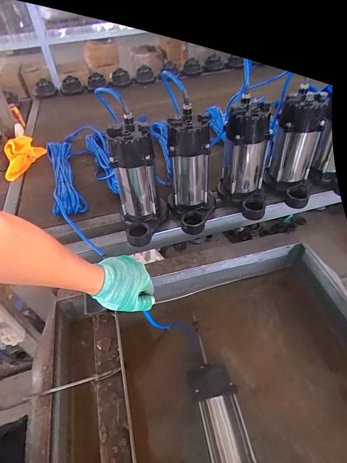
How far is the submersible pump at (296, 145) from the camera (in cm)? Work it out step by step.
Endpoints: (308, 86), (284, 201)
Physical size: about 27.9 cm
Size in the image = sqrt((308 - 284)^2 + (201 - 86)^2) = 117 px
Focal length: about 270 px
Depth = focal length * physical size / size in the image = 270 * 27.9 / 117 = 64.4 cm
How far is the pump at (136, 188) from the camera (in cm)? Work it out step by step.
Endpoints: (123, 115), (151, 239)
Physical size: about 28.6 cm
Size in the image = sqrt((151 - 123)^2 + (239 - 115)^2) = 127 px
Depth = focal length * physical size / size in the image = 270 * 28.6 / 127 = 60.8 cm
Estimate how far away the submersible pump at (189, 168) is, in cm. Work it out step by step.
Endpoints: (189, 102), (189, 234)
Physical size: about 30.0 cm
Size in the image = 234 - 102 = 132 px
Depth = focal length * physical size / size in the image = 270 * 30.0 / 132 = 61.4 cm
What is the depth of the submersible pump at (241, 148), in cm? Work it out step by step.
Endpoints: (250, 94), (240, 210)
Physical size: about 27.3 cm
Size in the image = sqrt((250 - 240)^2 + (210 - 94)^2) = 116 px
Depth = focal length * physical size / size in the image = 270 * 27.3 / 116 = 63.5 cm
